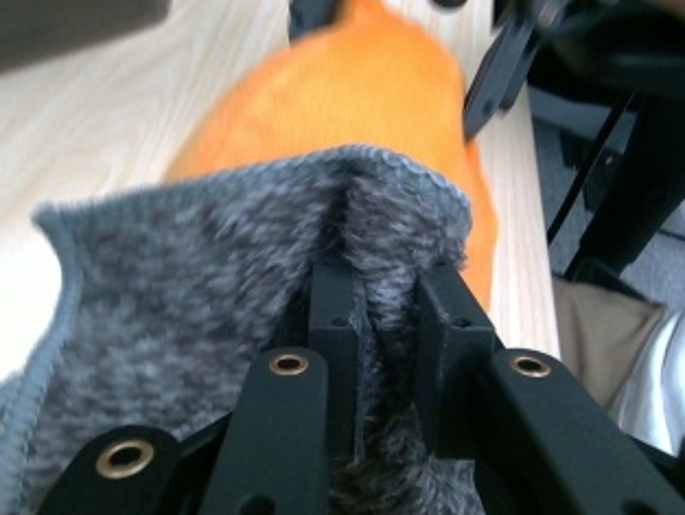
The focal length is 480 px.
(1) what is distance of the cloth near (202, 290) to the camera
Answer in centimeters. No need to be exact.
Solution: Roughly 9 centimetres.
(2) whats closer to the camera the point at (246, 270) or the point at (543, 134)
Solution: It looks like the point at (246, 270) is nearer.
(3) What is the true 3D distance from the cloth near (202, 290) to the point at (375, 248)? Answer in centimeters. No need to be exact.
Solution: It's about 4 centimetres.
(4) If I'm looking through this camera, how far away is the point at (548, 115)? Answer in centimeters. No need to be exact.
Solution: 149 centimetres or so.
